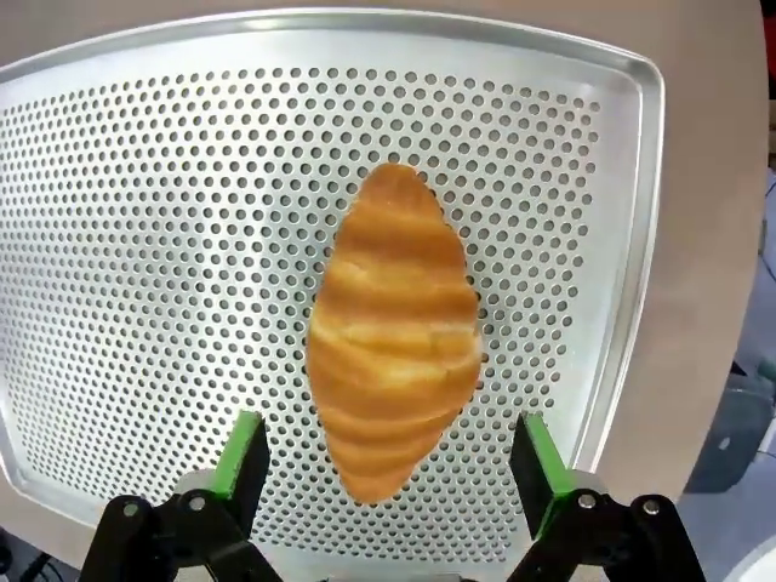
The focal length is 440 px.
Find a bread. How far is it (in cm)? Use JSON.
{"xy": [394, 353], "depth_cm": 14.9}
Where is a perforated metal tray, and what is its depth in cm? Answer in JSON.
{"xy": [146, 243], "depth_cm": 19.0}
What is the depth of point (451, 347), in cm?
15.4
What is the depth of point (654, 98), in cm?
15.6
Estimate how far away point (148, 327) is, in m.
0.202
